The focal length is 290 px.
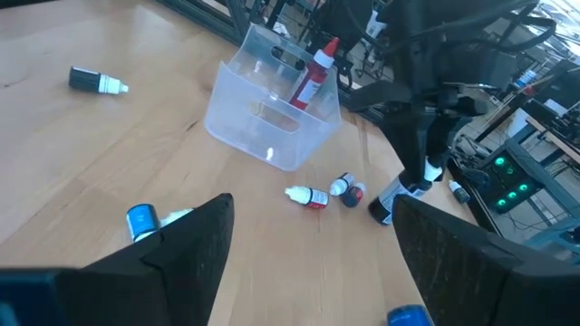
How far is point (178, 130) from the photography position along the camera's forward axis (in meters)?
0.306

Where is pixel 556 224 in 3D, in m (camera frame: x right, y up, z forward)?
(2.455, -0.563, 2.651)

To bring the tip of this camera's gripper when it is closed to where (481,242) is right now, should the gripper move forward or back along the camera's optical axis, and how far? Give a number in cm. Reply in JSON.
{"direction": "back", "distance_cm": 4.1}

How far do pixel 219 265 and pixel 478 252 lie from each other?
70 millimetres

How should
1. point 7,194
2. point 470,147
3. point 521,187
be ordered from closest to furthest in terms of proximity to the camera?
point 7,194 < point 521,187 < point 470,147

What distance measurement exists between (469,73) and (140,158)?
0.312 metres

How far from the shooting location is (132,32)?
0.402 m

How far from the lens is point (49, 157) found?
216 mm

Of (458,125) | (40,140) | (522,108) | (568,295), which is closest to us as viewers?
(568,295)

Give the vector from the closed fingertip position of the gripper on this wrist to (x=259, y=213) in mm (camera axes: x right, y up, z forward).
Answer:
(-40, -30, 170)

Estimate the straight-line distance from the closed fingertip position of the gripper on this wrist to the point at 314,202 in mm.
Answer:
203

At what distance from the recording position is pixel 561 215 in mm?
2874

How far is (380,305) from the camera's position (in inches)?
10.61

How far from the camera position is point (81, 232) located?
0.191 meters

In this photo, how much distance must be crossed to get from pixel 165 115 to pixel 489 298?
0.318m

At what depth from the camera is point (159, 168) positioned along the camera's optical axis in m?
0.258

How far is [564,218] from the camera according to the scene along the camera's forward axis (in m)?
2.632

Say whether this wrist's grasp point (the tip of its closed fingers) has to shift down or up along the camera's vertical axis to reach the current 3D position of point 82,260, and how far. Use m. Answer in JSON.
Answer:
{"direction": "down", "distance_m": 0.042}

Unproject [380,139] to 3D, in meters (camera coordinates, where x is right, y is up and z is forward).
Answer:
(0.171, 0.044, 0.556)

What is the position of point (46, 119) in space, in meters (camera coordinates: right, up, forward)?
(-0.203, 0.037, 0.239)

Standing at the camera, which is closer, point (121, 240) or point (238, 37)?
point (121, 240)

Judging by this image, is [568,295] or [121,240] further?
[121,240]

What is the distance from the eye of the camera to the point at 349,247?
305 millimetres

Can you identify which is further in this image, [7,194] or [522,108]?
[522,108]

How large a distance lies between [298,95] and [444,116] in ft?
0.635

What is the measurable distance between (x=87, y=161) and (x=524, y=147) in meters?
4.169

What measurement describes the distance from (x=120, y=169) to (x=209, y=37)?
0.362 metres
